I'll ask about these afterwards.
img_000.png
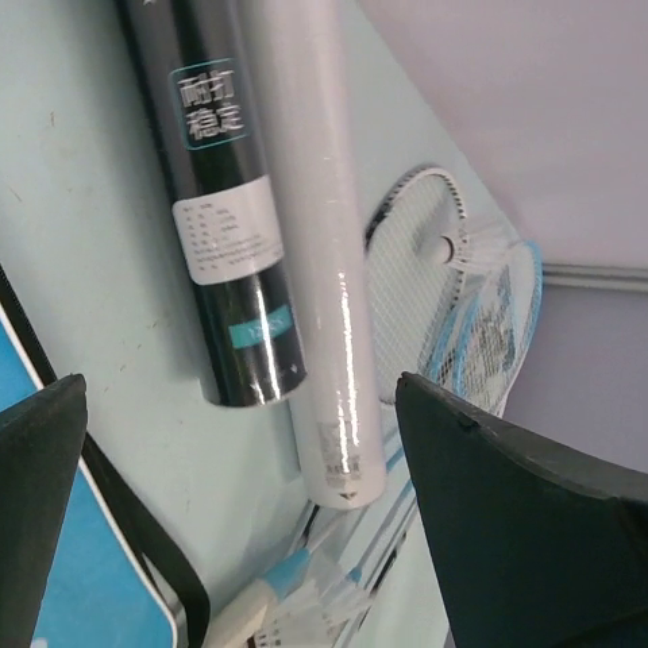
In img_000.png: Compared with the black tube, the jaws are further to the right in the image.
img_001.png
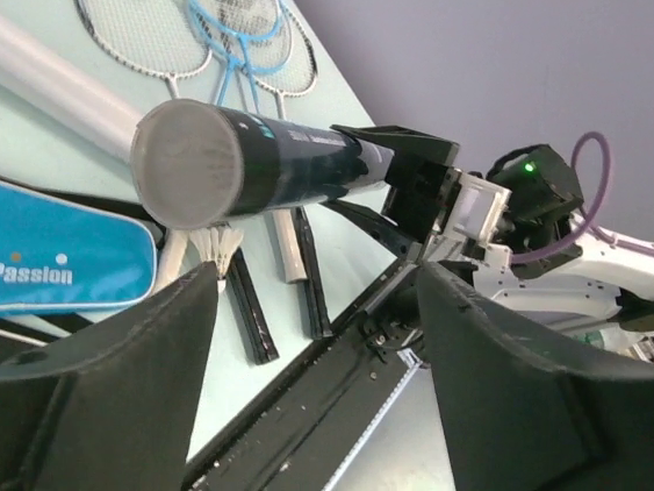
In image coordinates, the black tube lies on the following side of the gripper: left.
